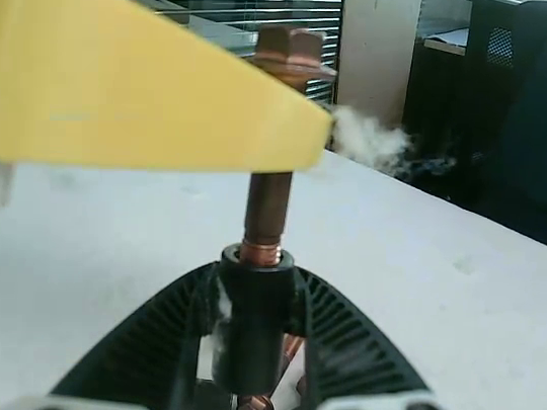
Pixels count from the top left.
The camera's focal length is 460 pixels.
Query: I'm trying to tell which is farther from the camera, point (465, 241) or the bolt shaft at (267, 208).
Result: Point (465, 241), it's more distant.
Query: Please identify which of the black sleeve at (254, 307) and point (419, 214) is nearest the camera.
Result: The nearer one is the black sleeve at (254, 307).
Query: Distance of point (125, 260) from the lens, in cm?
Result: Point (125, 260) sits about 32.9 centimeters away.
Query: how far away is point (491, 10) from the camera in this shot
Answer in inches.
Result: Somewhere near 22.7 inches.
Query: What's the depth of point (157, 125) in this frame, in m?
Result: The camera is 0.070 meters from point (157, 125).
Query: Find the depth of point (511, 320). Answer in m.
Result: I'd say 0.333 meters.
